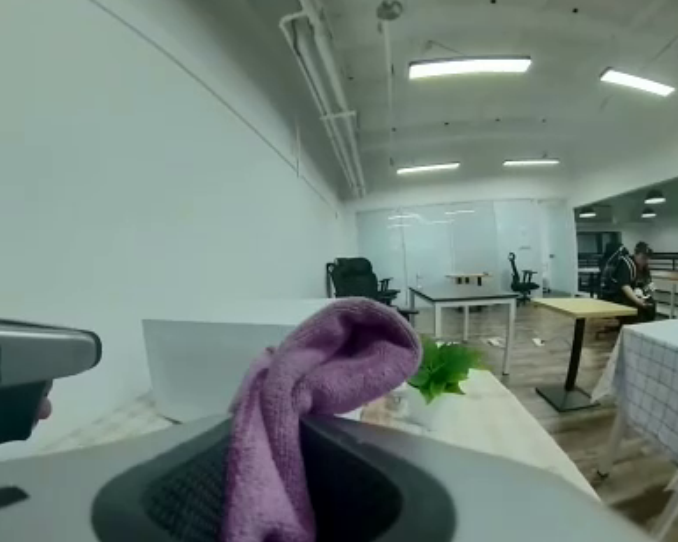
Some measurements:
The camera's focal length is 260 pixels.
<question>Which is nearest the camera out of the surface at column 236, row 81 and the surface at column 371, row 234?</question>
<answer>The surface at column 236, row 81</answer>
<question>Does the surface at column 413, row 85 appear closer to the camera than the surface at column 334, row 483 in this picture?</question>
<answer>No</answer>
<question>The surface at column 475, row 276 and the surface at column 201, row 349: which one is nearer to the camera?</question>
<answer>The surface at column 201, row 349</answer>
